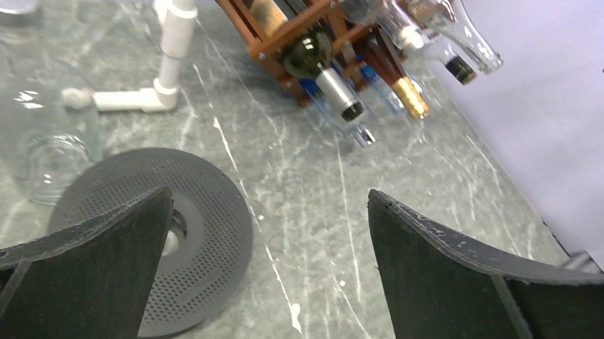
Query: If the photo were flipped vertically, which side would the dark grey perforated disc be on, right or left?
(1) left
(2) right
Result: 1
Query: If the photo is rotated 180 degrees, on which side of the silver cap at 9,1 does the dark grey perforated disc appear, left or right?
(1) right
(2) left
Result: 2
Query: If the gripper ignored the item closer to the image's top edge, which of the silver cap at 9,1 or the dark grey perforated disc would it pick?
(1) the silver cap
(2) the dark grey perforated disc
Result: 2
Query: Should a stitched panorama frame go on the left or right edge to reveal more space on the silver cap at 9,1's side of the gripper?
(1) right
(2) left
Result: 2
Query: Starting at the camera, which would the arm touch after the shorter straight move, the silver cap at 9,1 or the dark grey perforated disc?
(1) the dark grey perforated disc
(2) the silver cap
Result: 2
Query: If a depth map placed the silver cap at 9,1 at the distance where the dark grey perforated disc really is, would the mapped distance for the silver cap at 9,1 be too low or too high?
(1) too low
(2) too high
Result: 2
